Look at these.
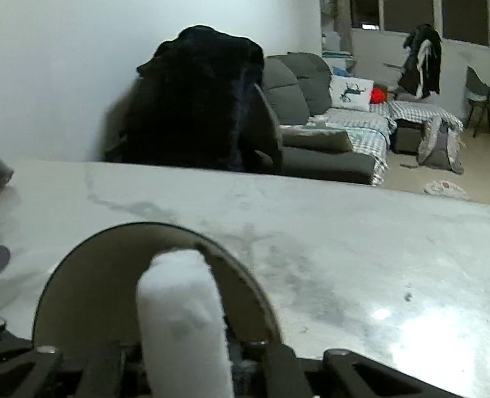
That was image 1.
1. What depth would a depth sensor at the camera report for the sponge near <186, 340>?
2.9 in
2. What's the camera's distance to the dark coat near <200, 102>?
41.7 in
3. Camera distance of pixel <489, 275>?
11.2 in
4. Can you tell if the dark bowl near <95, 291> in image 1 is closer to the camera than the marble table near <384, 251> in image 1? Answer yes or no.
yes
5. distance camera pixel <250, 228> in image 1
15.1 in
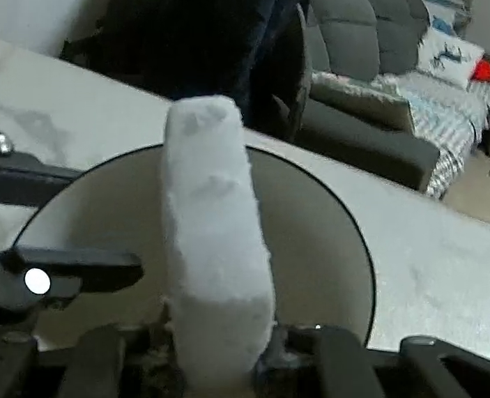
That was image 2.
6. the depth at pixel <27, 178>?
6.8 in
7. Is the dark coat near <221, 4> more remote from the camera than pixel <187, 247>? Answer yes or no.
yes
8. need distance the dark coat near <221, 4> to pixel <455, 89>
79.1 in
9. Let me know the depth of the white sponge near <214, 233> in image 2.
3.5 in
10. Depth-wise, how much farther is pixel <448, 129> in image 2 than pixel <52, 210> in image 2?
68.6 in
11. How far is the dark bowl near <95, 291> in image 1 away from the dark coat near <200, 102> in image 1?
38.0 in
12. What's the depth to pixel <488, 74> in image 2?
116.2 in
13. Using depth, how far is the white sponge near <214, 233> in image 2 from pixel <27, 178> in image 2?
4.3 in
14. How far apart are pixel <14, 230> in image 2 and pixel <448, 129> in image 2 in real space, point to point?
74.8 in
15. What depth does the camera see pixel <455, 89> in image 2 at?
103.0 in
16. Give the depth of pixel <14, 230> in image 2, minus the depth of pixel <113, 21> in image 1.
-33.7 in
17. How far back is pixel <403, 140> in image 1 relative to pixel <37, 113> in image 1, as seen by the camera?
80.0 in
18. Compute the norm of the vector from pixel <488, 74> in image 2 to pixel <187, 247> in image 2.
131.8 in
